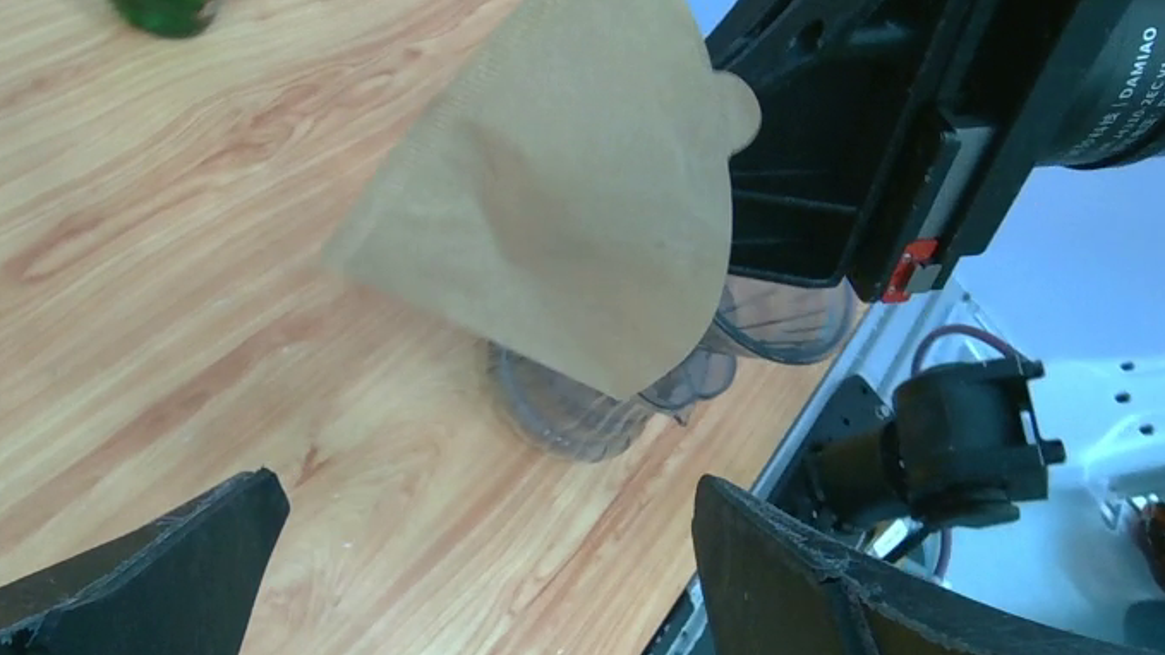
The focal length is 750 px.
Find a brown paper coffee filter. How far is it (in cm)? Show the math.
Location: (534, 223)
Edges: (438, 96), (730, 230)
Span in the image = √((730 - 438)² + (230 - 96)²) = 321 px
Real span ≈ 7.6 cm
Distance = focal length · real span / span in the image = 750 · 7.6 / 321 = 17.8 cm
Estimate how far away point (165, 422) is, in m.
0.351
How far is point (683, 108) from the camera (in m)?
0.166
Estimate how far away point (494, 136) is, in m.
0.173
